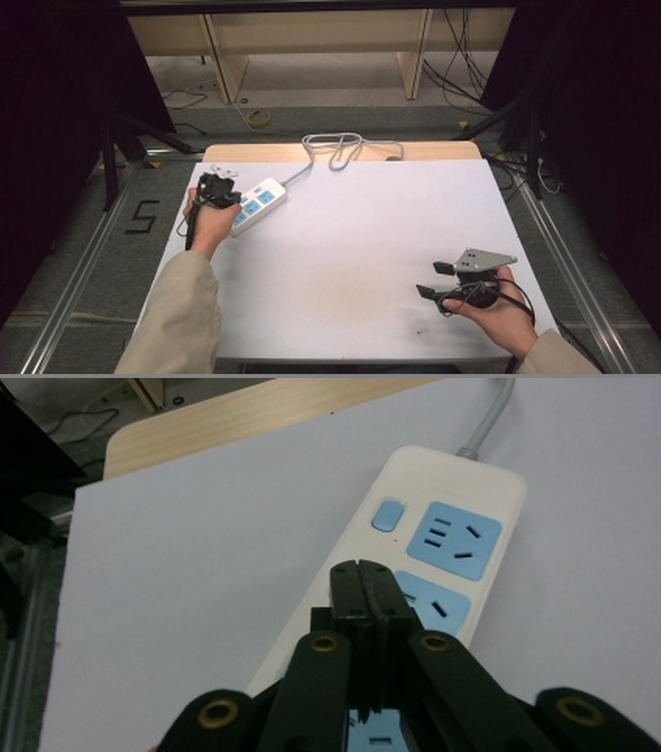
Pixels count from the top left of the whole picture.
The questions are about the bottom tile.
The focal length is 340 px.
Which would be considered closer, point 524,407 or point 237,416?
point 524,407

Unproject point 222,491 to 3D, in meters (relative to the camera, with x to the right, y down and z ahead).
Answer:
(-0.074, -0.050, 0.229)

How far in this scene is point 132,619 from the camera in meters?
0.190

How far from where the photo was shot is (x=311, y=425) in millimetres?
250

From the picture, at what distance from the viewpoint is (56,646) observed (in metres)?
0.189

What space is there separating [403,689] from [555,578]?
13.4cm

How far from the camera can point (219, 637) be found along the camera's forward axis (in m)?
0.178

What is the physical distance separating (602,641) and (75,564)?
0.294 m

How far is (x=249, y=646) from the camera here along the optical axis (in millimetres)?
173

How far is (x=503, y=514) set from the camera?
0.155 metres

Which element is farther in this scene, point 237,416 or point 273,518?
point 237,416

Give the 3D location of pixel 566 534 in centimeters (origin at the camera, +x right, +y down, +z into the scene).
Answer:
(12.5, -1.6, 17.8)

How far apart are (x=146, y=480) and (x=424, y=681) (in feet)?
0.823

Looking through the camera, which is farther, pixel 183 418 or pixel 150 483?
pixel 183 418

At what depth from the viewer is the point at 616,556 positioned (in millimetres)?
168

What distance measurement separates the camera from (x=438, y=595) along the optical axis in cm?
14.1

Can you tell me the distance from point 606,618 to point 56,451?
4.635 feet

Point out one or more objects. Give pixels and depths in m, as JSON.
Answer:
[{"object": "blue switch", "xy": [385, 516], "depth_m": 0.164}, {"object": "strip", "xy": [436, 524], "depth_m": 0.157}]
